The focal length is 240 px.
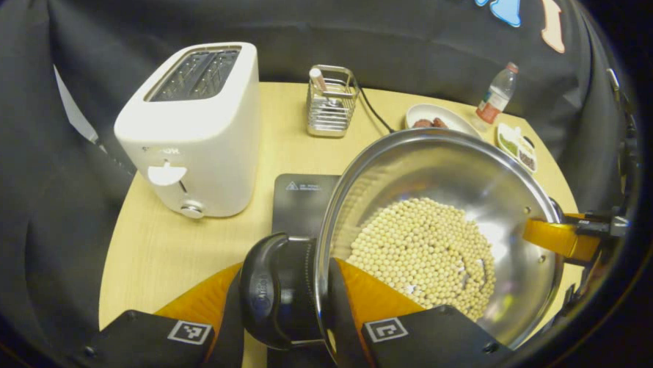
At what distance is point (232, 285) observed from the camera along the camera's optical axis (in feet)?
0.360

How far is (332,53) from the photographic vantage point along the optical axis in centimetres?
44.3

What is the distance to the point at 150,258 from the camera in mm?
236

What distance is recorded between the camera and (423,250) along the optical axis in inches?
8.69

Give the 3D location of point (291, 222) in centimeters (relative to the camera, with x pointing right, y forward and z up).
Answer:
(-3.9, 26.4, -5.0)

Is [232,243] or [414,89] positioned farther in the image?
[414,89]

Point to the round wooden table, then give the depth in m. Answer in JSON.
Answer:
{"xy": [146, 245], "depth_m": 0.244}

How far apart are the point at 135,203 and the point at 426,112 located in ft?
2.024

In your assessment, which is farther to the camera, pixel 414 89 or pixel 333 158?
pixel 414 89

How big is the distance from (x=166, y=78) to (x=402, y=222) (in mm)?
334

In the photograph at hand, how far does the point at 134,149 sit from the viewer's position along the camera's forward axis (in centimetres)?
15.7

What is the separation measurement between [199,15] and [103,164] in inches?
17.25

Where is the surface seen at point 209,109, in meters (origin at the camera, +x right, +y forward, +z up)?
(-0.102, 0.177, 0.073)

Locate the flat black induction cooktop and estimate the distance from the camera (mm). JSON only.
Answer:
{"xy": [301, 201], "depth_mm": 280}

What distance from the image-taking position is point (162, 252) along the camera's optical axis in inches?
9.71

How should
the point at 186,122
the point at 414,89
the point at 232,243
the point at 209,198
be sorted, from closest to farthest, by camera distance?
1. the point at 186,122
2. the point at 209,198
3. the point at 232,243
4. the point at 414,89

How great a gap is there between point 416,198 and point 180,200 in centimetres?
27.5

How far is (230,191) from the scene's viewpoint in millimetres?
249

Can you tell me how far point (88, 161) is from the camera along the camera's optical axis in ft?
0.998
